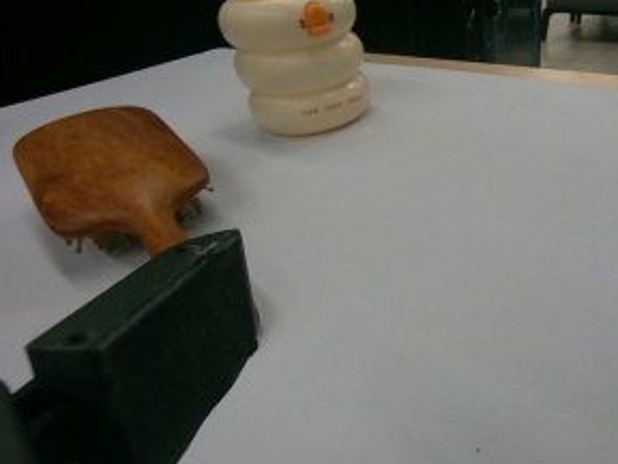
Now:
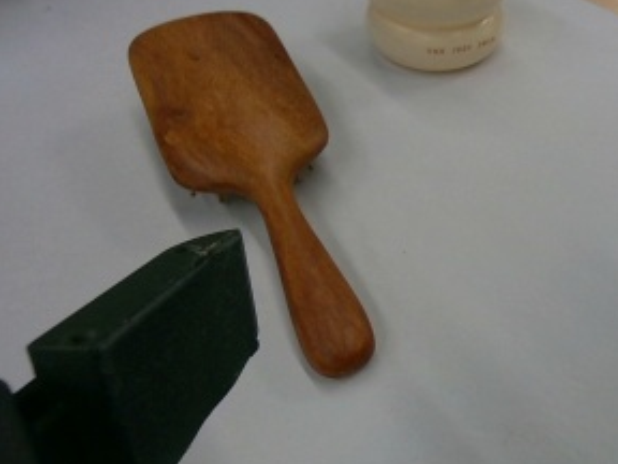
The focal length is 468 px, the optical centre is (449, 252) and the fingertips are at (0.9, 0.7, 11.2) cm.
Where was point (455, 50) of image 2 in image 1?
[328, 108]
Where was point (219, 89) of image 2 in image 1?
[99, 153]
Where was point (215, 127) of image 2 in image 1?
[93, 179]
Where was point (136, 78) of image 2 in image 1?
[19, 165]
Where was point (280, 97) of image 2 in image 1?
[158, 151]
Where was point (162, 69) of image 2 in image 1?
[43, 151]
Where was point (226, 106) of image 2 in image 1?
[104, 163]
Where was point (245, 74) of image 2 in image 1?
[125, 140]
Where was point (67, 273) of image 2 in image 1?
out of view
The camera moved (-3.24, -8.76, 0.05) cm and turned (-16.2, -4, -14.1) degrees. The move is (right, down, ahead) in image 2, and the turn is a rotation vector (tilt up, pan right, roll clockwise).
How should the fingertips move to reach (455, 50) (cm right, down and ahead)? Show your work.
Same point in image 1: (328, 108)
Lens distortion: small
Corrected for the turn = (328, 108) rotated by (16.2, 4, 14.1) degrees = (408, -77)
Shift in y = -77 - 50 = -127 px
Pixels from centre = -77 - 252 = -329 px
Depth = (focal length * move down - pixels from centre * move ahead) / shift = (468 * (-8.76) - (-329) * 0.05) / (-127) = (-4099.68 - (-16.45)) / (-127) = -4083.23 / (-127) = 32.2 cm
Right of the camera = (x - centre x) * depth / focal length = (455 - 449) * 32.2 / 468 = 0.4 cm
Down from the camera = (y - centre y) * depth / focal length = (50 - 252) * 32.2 / 468 = -13.9 cm
From the fingertips = (right, down, depth) - fingertips = (0.4, -13.9, 32.2) - (0.9, 0.7, 11.2) = (-0.5, -14.6, 21.0) cm
Between the fingers? no
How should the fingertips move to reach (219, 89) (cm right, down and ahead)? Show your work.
Same point in image 1: (99, 153)
Lens distortion: small
Corrected for the turn = (99, 153) rotated by (16.2, 4, 14.1) degrees = (159, -78)
Shift in y = -78 - 89 = -167 px
Pixels from centre = -78 - 252 = -330 px
Depth = (focal length * move down - pixels from centre * move ahead) / shift = (468 * (-8.76) - (-330) * 0.05) / (-167) = (-4099.68 - (-16.5)) / (-167) = -4083.18 / (-167) = 24.5 cm
Right of the camera = (x - centre x) * depth / focal length = (219 - 449) * 24.5 / 468 = -12.0 cm
Down from the camera = (y - centre y) * depth / focal length = (89 - 252) * 24.5 / 468 = -8.5 cm
From the fingertips = (right, down, depth) - fingertips = (-12.0, -8.5, 24.5) - (0.9, 0.7, 11.2) = (-12.9, -9.2, 13.3) cm
Between the fingers? no
